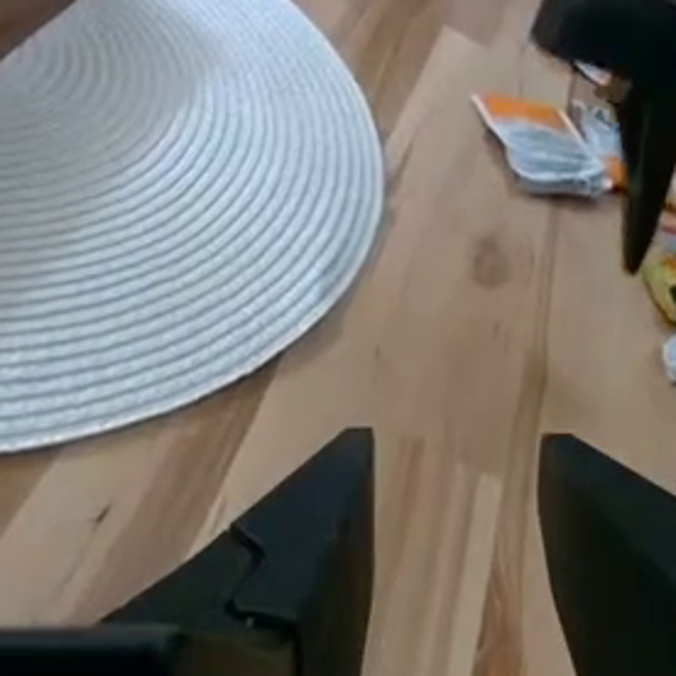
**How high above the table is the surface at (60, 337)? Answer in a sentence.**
The surface at (60, 337) is 0.000 meters above the table.

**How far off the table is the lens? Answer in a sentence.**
The lens's height over the table is 0.207 meters.

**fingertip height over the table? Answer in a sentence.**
The fingertips are 0.125 meters off the table.

